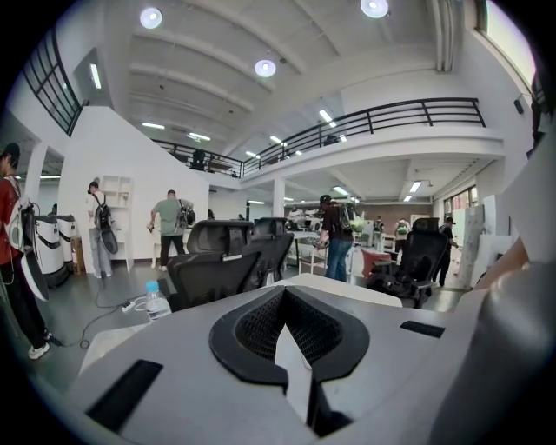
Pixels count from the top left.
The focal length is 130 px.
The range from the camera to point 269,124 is 4.3m.
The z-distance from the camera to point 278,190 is 3.7m.
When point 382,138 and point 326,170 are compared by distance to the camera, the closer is point 382,138.
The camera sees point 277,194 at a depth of 3.7m.
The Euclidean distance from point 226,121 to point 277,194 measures 4.5m.
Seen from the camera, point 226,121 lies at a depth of 4.8m.
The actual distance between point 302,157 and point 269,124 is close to 2.6m.
